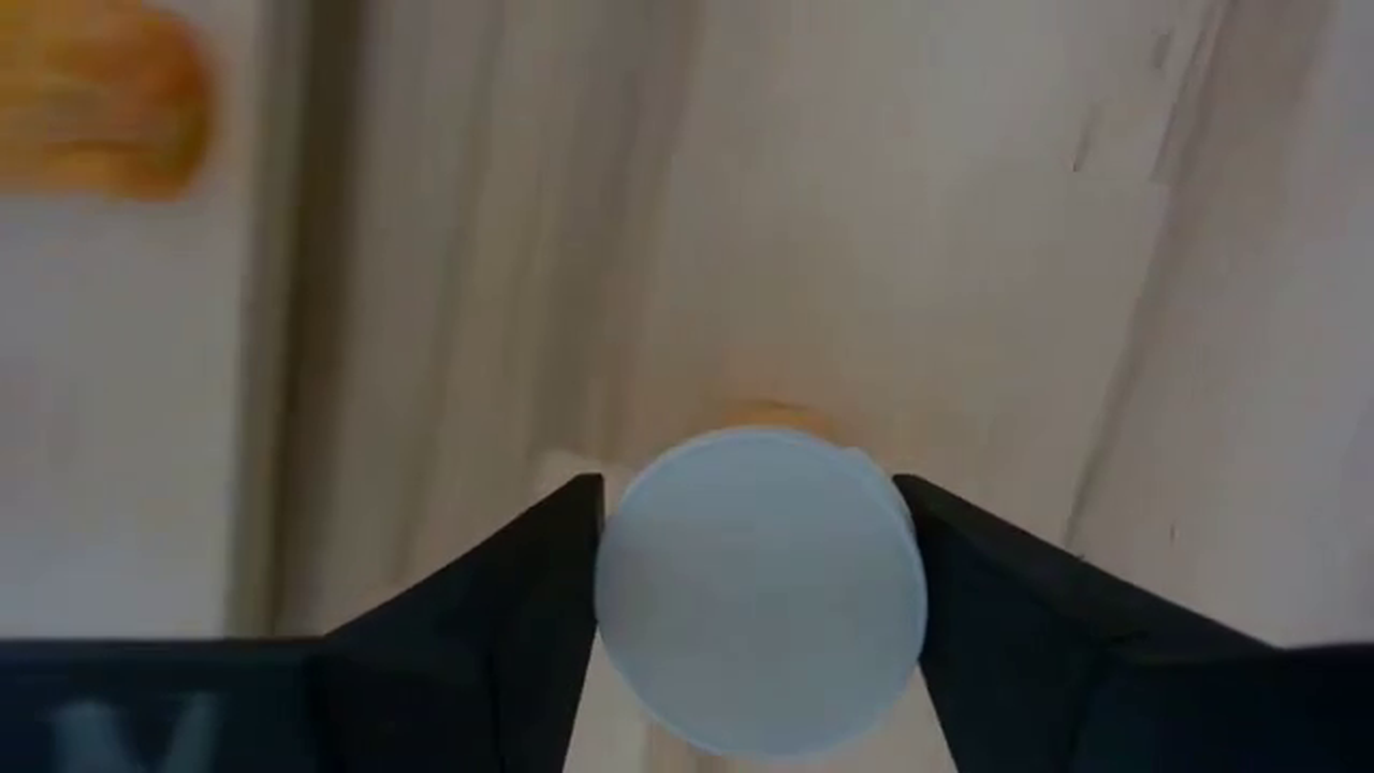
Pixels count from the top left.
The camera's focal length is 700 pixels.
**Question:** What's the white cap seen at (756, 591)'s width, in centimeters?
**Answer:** 4.3 centimeters

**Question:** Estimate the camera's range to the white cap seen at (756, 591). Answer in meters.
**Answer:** 0.089 meters

